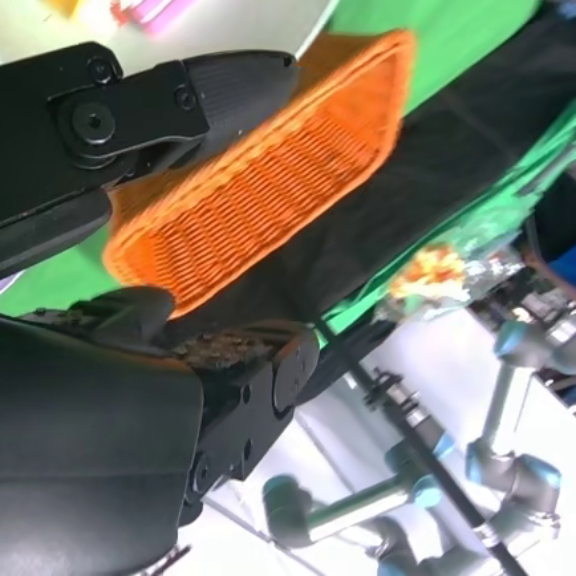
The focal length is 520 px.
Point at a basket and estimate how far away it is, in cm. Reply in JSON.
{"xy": [272, 191], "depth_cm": 51.7}
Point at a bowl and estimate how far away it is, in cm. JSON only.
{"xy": [232, 21], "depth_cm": 33.0}
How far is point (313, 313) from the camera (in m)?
0.901
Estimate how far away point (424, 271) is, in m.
0.972
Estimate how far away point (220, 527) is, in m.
1.731
